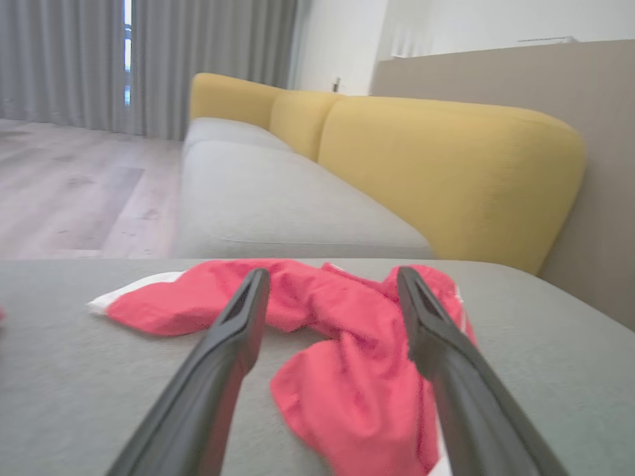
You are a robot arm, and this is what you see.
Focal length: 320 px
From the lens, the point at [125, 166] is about 214 cm away.
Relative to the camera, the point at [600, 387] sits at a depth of 30 cm.
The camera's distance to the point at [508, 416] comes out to 6 cm.
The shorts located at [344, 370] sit 22 cm from the camera.
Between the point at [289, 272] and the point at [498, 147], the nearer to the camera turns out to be the point at [289, 272].
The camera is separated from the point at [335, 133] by 153 cm.
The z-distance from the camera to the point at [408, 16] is 176 cm.
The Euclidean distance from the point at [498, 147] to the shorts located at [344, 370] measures 69 cm.
